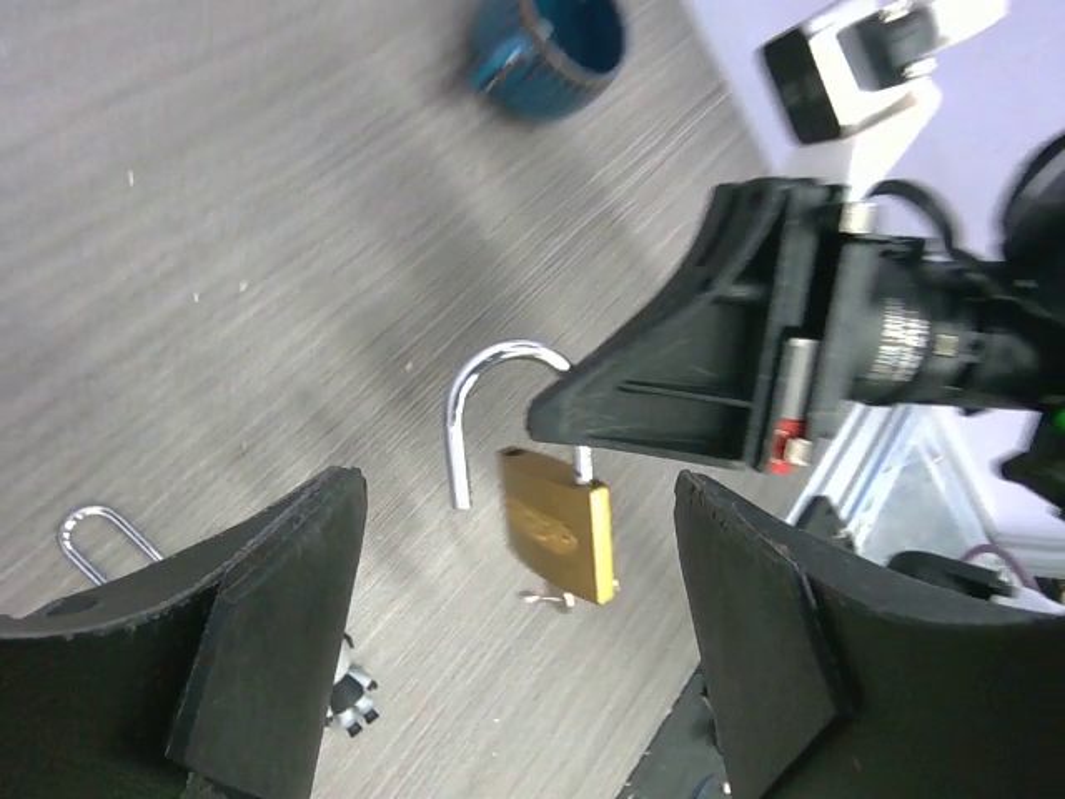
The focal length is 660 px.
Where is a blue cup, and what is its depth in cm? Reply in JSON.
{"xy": [549, 54], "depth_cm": 35.2}
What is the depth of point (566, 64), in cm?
35.7
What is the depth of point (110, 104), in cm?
28.8
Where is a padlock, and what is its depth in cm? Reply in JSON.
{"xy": [559, 528], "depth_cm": 26.6}
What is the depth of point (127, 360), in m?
0.283
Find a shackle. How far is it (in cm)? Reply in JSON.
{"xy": [135, 536], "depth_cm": 27.8}
